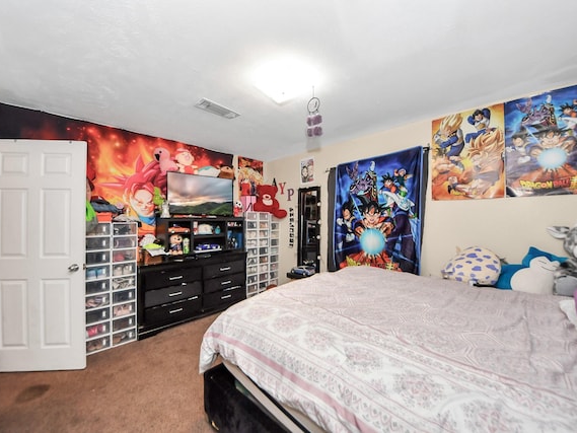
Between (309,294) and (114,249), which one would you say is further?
(114,249)

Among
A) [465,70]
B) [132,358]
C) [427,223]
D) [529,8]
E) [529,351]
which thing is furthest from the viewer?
[427,223]

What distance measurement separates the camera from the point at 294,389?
1.02m

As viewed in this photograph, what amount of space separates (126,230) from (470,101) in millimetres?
3743

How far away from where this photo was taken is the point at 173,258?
118 inches

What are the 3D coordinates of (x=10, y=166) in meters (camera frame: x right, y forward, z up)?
(-2.41, 1.96, 0.43)

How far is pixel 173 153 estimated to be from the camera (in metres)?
3.32

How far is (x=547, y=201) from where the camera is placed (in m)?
2.17

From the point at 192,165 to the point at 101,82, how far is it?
167cm

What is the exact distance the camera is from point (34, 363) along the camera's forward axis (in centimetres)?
197

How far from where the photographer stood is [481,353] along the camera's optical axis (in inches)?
41.3

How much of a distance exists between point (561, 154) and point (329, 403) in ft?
8.81

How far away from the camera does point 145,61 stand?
1.65 meters

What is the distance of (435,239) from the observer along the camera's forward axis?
2.72 metres

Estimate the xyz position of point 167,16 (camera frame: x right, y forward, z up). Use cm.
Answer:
(-67, 130, 110)

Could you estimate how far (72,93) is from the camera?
2038 mm

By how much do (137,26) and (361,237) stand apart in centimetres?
296

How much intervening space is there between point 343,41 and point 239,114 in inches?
51.8

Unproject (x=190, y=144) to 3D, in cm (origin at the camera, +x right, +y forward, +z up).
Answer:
(-146, 348, 106)

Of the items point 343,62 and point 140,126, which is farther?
point 140,126

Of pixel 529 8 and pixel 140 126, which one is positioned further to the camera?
pixel 140 126

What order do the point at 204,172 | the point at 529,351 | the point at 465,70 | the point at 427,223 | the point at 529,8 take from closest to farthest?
the point at 529,351 → the point at 529,8 → the point at 465,70 → the point at 427,223 → the point at 204,172

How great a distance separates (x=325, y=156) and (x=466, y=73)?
6.42ft
